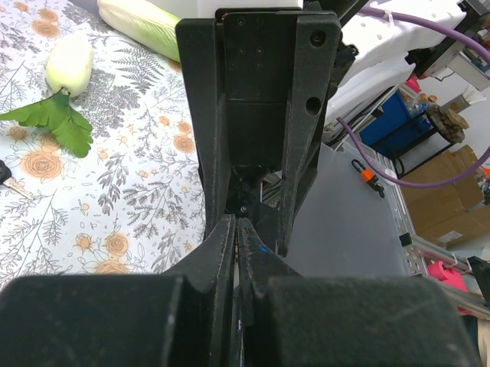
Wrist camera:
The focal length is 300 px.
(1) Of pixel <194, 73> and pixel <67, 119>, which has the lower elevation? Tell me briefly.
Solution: Pixel <67, 119> is lower.
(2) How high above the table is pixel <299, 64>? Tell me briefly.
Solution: Its height is 32.3 centimetres.
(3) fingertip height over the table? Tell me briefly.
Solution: The drop is 26.7 centimetres.
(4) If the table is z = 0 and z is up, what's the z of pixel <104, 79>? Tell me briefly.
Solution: It's 0.0 centimetres up.
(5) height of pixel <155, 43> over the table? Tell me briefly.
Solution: It's 3.0 centimetres up.
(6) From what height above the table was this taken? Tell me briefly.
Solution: It's 37.9 centimetres up.
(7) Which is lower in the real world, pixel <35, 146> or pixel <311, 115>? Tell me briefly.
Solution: Pixel <35, 146> is lower.
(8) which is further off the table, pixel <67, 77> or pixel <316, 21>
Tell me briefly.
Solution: Pixel <316, 21> is higher.
